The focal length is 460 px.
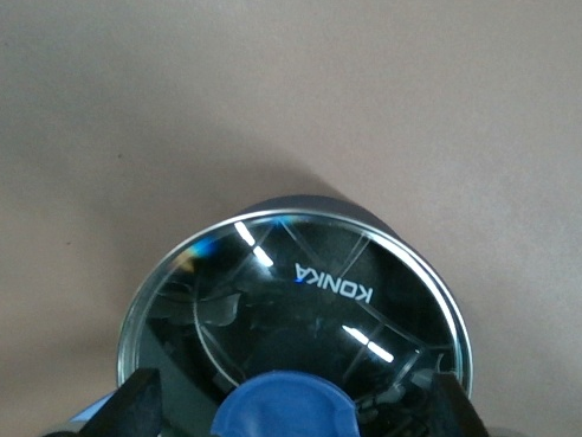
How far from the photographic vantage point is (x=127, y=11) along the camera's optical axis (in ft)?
0.905

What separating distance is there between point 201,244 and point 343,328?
0.306 ft

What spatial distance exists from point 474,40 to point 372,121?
76 millimetres

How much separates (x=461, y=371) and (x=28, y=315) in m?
0.278

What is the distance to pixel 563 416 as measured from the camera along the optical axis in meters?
0.306

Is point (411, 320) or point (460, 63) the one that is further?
point (460, 63)

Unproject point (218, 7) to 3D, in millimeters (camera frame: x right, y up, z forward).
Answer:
(-42, 123, 271)

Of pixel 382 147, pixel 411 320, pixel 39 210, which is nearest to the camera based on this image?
pixel 411 320

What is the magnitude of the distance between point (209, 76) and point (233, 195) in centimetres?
7.3

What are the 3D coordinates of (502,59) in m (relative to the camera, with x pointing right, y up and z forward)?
(0.126, 0.094, 0.264)

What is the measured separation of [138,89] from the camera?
0.284m

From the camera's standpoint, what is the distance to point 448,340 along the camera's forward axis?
216mm

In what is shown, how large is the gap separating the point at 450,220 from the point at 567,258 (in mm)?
82

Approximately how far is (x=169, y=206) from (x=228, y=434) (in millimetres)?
163

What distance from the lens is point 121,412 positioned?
12.4cm

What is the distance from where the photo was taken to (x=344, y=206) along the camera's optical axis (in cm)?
26.9

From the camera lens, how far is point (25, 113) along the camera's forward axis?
292 millimetres

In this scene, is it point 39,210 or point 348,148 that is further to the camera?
point 39,210

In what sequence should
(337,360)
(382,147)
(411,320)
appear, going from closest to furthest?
(411,320) → (337,360) → (382,147)

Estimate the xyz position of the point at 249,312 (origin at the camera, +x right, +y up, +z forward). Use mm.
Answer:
(-23, -53, 262)

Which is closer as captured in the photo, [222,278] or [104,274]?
[222,278]

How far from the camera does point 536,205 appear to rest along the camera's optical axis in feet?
0.915

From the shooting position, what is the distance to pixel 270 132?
283mm
